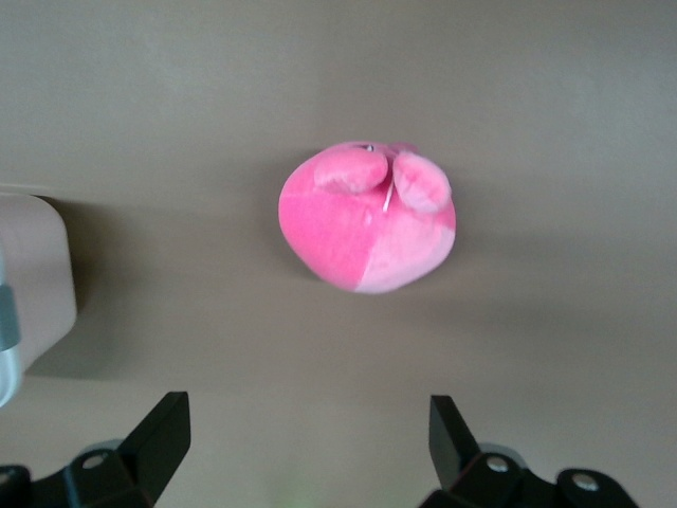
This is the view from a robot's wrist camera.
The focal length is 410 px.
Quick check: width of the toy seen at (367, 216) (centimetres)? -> 17.4 centimetres
